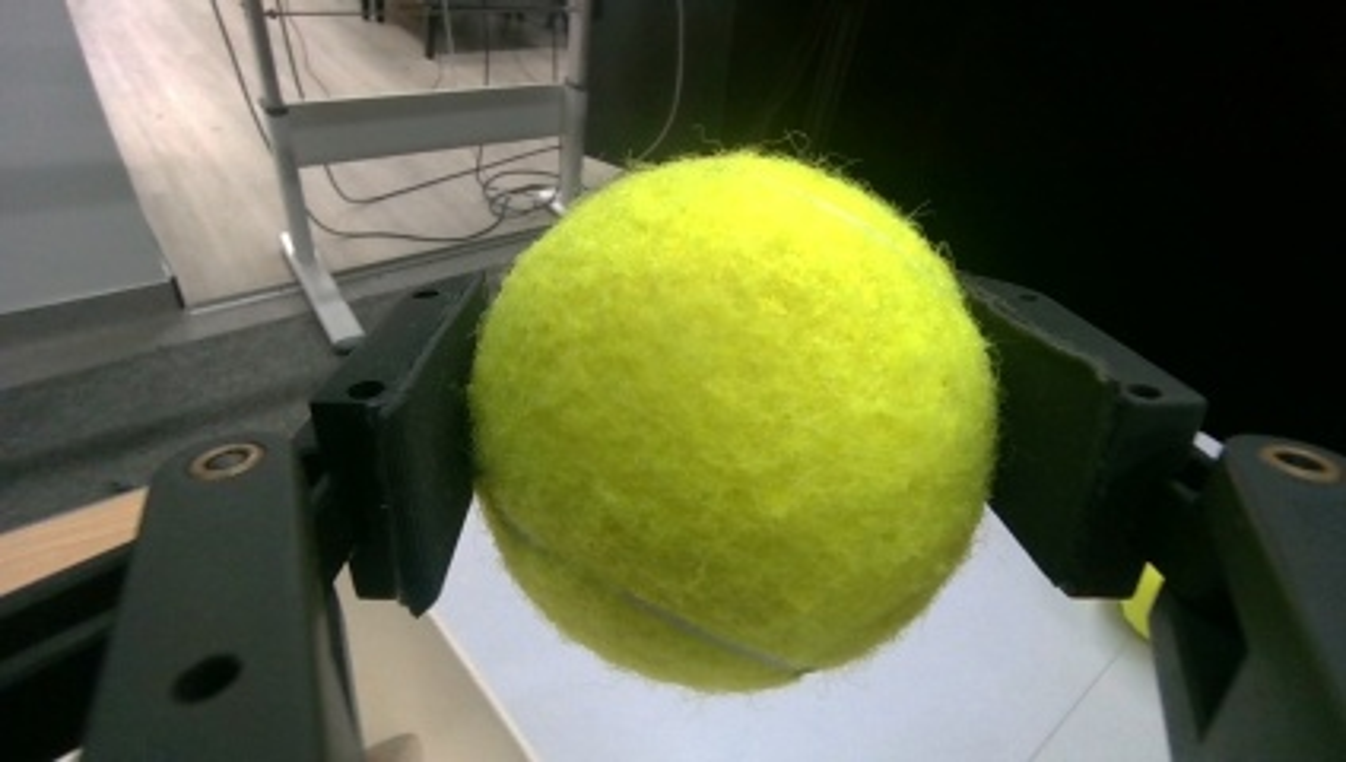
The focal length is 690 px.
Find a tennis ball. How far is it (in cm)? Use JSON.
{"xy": [731, 392], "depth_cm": 7.6}
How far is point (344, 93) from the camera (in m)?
2.731
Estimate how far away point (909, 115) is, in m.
1.436
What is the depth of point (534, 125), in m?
1.968
